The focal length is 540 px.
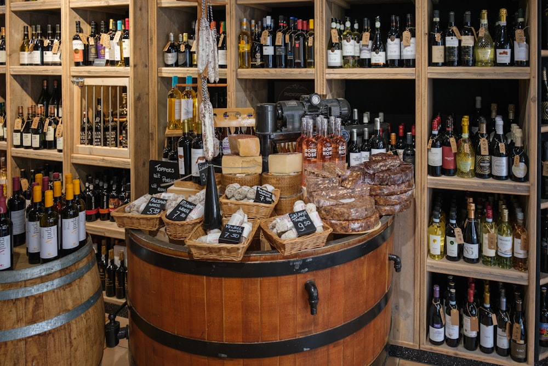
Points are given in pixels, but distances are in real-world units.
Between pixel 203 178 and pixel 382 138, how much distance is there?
120 centimetres

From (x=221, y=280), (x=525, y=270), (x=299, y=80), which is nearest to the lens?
(x=221, y=280)

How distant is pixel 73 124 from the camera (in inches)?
149

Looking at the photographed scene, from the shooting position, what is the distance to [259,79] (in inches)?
143

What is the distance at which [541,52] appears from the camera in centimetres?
266

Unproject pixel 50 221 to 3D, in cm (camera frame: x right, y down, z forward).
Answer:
(-90, 16, 218)

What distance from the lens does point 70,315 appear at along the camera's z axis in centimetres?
205

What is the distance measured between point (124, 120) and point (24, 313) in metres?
1.97

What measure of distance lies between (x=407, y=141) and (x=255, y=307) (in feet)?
4.93

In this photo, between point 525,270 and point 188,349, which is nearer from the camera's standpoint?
point 188,349

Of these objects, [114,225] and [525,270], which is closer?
[525,270]

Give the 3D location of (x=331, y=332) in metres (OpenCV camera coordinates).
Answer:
(0.21, 0.55, 1.99)

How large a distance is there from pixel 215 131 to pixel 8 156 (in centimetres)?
187

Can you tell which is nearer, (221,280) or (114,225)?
(221,280)

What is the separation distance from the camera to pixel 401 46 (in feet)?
9.61

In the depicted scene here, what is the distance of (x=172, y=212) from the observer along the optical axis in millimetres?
2062

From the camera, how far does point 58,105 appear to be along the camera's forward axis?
4137mm

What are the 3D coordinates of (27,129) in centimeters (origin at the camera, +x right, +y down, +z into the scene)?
(-185, -40, 406)

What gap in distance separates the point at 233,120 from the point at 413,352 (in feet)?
5.58

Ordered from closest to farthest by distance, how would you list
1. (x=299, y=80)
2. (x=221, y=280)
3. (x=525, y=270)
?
(x=221, y=280) < (x=525, y=270) < (x=299, y=80)

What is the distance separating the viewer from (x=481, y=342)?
2969 mm

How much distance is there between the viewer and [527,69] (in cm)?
262

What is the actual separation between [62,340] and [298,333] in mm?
886
